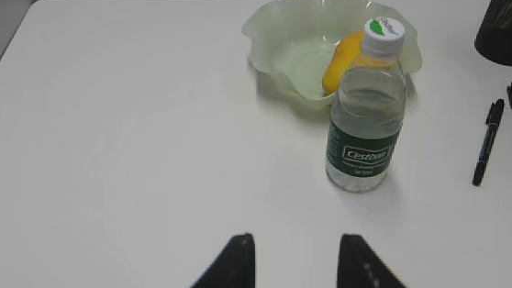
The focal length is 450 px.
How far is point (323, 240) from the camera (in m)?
0.402
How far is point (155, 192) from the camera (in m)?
0.430
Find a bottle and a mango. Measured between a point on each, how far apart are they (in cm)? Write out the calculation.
Bottle: at (370, 99), depth ≈ 36.2 cm
Mango: at (347, 50), depth ≈ 52.6 cm
Difference across the image ≈ 7.4 cm
Depth difference = 52.6 - 36.2 = 16.4 cm
Total distance = sqrt(difference across the image^2 + depth difference^2) = sqrt(7.4^2 + 16.4^2) = 18.0 cm
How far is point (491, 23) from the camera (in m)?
0.590
